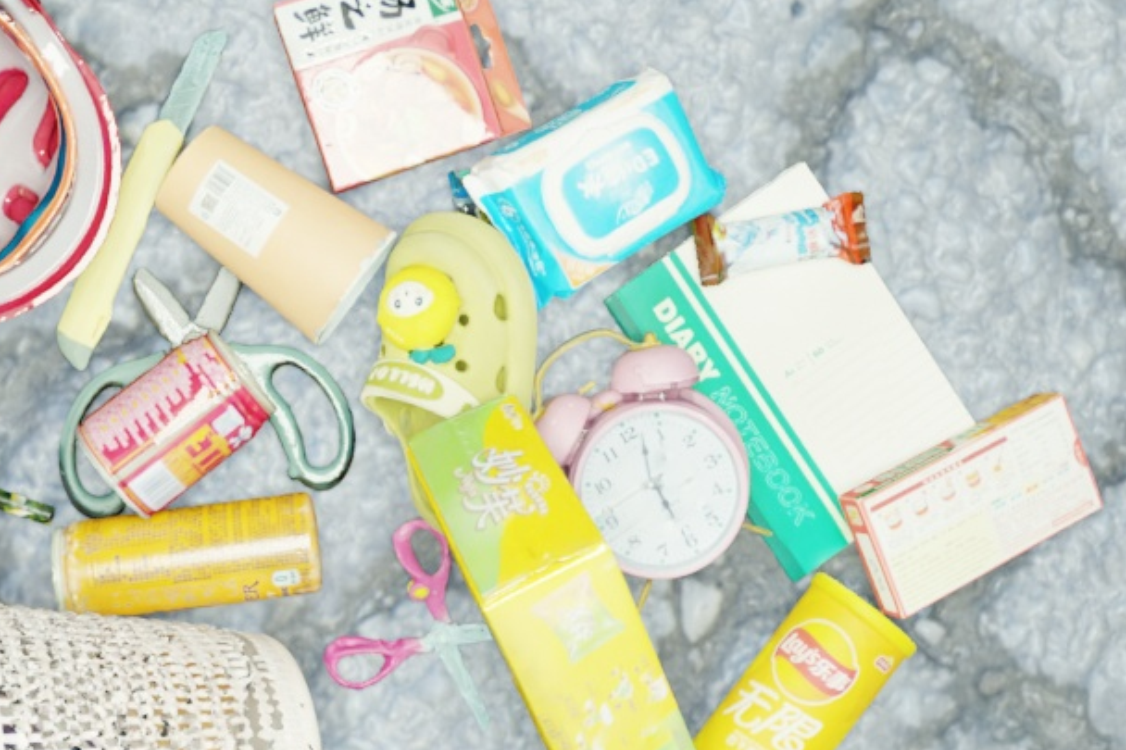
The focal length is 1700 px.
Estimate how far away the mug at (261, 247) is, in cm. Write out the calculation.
Endpoints: (173, 163), (360, 294)
True size ≈ 13.0 cm
Size in pixels = √((360 − 173)² + (294 − 163)²) = 228 px
Distance from the camera = focal length × true size ÷ size in pixels = 1700 × 13.0 ÷ 228 = 96.9 cm
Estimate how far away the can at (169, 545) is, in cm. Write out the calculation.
Endpoints: (53, 576), (318, 540)
True size ≈ 15.1 cm
Size in pixels = √((318 − 53)² + (576 − 540)²) = 267 px
Distance from the camera = focal length × true size ÷ size in pixels = 1700 × 15.1 ÷ 267 = 96.1 cm
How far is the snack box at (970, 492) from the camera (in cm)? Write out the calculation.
Endpoints: (863, 563), (1083, 445)
True size ≈ 14.8 cm
Size in pixels = √((1083 − 863)² + (563 − 445)²) = 250 px
Distance from the camera = focal length × true size ÷ size in pixels = 1700 × 14.8 ÷ 250 = 100.6 cm
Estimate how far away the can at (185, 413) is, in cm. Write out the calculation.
Endpoints: (108, 482), (249, 369)
True size ≈ 10.0 cm
Size in pixels = √((249 − 108)² + (482 − 369)²) = 181 px
Distance from the camera = focal length × true size ÷ size in pixels = 1700 × 10.0 ÷ 181 = 93.9 cm
